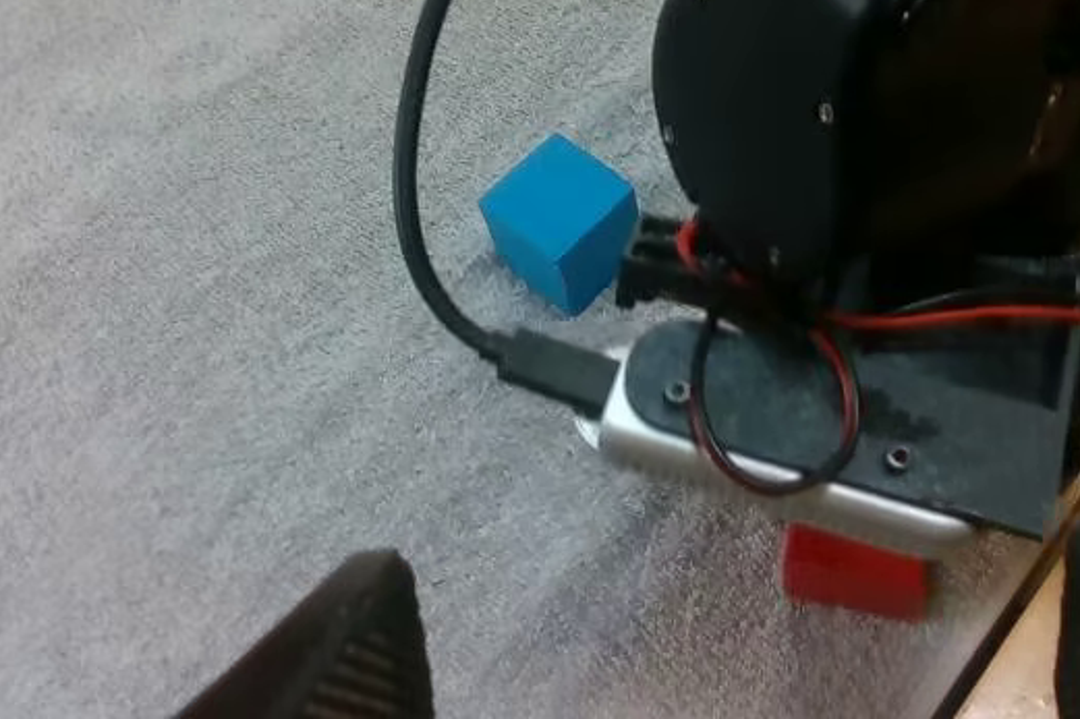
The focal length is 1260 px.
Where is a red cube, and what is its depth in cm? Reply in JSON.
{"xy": [857, 570], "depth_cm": 34.9}
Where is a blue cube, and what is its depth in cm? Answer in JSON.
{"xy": [558, 220], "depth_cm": 42.0}
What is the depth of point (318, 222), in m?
0.48
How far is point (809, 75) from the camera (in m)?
0.20
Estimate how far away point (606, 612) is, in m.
0.39
